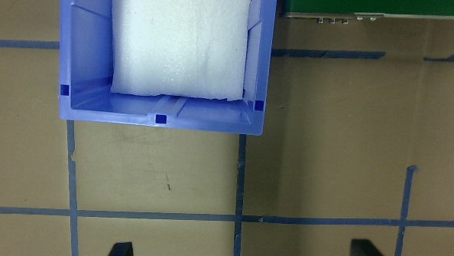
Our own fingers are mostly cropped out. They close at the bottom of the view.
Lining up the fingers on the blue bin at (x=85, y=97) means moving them 14.9 cm left and 5.9 cm up.
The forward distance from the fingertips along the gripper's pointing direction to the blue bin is 22.8 cm.
